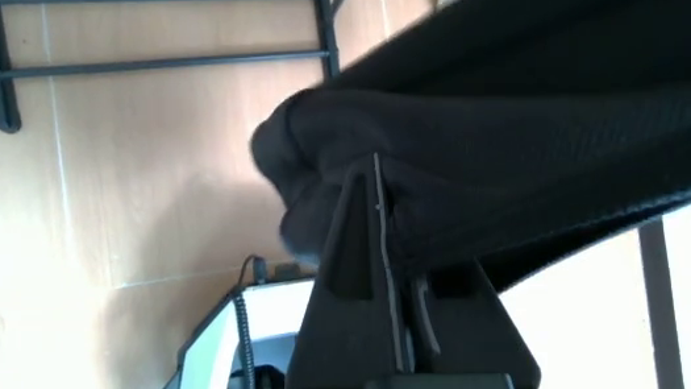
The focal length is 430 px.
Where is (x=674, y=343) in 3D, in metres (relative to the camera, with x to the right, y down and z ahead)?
(1.042, 0.472, 1.351)

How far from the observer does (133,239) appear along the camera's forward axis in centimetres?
103.9

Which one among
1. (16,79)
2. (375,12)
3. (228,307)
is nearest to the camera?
(228,307)

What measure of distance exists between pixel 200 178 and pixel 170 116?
0.168 meters

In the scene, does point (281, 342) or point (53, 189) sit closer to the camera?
point (281, 342)

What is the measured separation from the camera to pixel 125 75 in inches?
41.41

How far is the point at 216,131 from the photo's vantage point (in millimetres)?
1101

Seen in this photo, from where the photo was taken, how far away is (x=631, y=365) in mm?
1394

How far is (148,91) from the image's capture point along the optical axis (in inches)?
41.83

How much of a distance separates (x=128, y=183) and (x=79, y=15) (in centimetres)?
41.5

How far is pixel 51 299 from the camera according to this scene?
3.241 ft

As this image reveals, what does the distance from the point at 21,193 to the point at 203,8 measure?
60.7 cm

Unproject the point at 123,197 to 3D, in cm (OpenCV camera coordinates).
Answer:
(-52.8, 0.6, 103.7)

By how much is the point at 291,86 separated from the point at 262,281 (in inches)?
21.14

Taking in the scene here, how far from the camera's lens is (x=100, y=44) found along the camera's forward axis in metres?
1.038

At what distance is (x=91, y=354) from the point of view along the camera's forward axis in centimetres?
100.6

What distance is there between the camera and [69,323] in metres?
0.995

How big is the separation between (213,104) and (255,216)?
0.302m

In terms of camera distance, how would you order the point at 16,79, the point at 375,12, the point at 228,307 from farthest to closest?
the point at 375,12 > the point at 16,79 > the point at 228,307

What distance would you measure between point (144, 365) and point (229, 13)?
893mm

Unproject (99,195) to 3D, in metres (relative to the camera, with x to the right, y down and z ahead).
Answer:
(-0.576, 0.003, 1.023)

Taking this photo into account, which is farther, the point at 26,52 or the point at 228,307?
the point at 26,52

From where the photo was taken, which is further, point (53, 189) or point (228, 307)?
point (53, 189)
